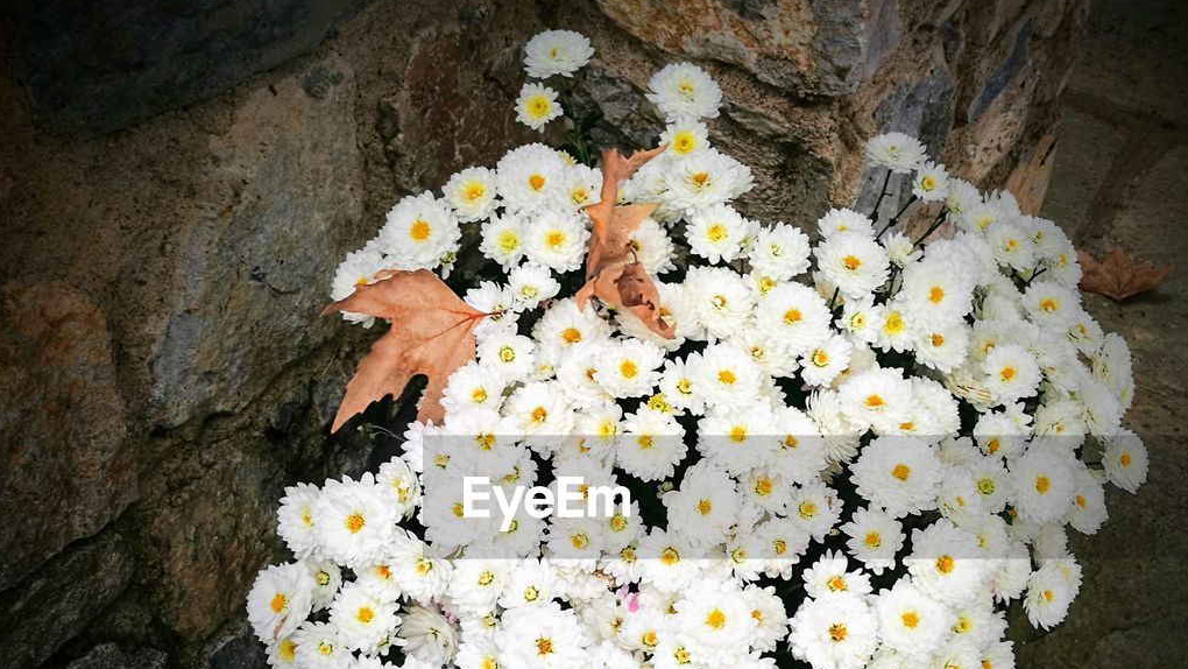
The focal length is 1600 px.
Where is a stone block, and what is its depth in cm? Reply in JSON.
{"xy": [257, 246], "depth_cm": 82.7}
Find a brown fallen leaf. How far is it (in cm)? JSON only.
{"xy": [619, 247], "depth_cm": 84.2}
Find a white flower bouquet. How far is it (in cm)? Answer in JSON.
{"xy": [711, 479], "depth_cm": 80.5}
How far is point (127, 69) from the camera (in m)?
0.74
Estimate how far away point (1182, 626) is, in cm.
117.0
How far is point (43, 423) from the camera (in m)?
0.77
